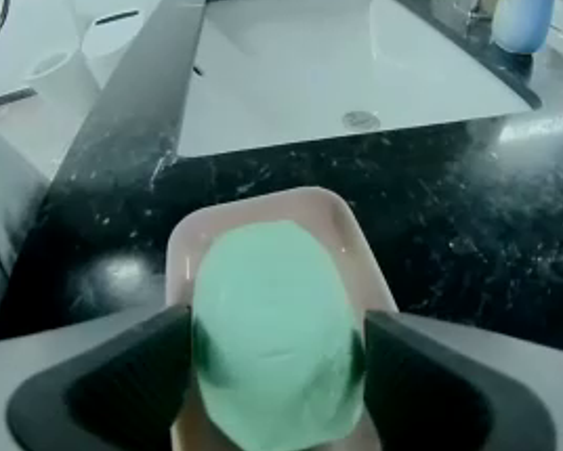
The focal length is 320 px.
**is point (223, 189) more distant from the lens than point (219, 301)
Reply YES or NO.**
YES

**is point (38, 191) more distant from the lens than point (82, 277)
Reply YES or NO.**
YES

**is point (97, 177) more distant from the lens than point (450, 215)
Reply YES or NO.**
YES

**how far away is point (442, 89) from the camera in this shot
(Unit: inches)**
13 inches

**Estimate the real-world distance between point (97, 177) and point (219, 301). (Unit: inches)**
6 inches

